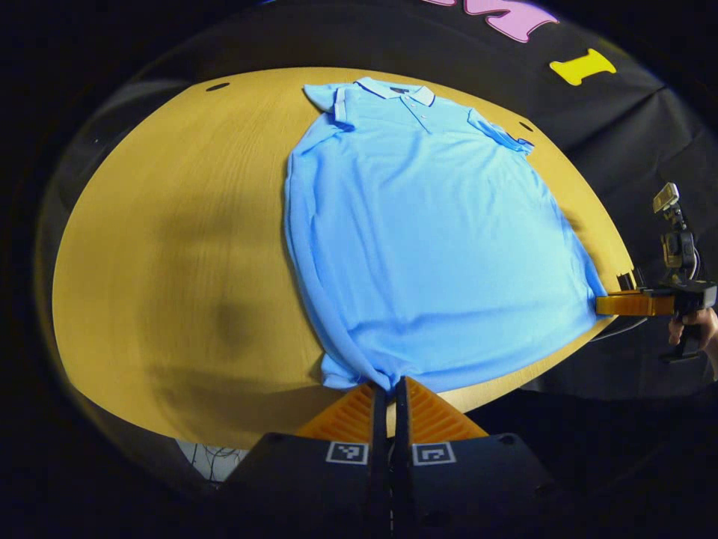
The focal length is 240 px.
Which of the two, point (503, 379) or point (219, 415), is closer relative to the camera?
point (219, 415)

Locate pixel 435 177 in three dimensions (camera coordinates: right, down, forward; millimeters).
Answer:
(78, -112, 228)

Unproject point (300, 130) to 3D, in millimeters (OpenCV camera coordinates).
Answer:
(-75, -181, 228)

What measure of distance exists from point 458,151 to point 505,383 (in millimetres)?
315

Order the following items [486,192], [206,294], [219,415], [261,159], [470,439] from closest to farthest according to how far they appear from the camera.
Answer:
[470,439] < [219,415] < [206,294] < [261,159] < [486,192]

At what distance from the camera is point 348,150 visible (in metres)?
0.222

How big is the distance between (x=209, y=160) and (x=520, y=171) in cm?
42.5

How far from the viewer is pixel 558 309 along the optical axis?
0.599 feet

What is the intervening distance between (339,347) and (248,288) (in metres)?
0.073

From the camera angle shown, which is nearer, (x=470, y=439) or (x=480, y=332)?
(x=470, y=439)

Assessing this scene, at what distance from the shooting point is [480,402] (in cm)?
13.8

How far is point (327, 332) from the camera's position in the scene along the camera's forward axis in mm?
138

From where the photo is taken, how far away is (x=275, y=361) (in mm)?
130

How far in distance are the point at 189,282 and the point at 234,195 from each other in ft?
0.292

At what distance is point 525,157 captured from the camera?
0.322m

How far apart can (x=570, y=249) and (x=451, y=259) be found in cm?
21.2

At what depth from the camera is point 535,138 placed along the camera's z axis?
427mm

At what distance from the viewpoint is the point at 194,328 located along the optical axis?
12.6 cm

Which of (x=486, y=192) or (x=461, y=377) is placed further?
(x=486, y=192)

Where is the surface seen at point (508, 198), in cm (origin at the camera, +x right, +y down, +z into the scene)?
(18.1, -10.2, 24.2)

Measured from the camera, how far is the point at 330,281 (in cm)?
15.6

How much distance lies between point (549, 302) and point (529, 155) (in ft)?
1.239

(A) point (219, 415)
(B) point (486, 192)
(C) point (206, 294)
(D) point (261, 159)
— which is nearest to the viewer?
(A) point (219, 415)
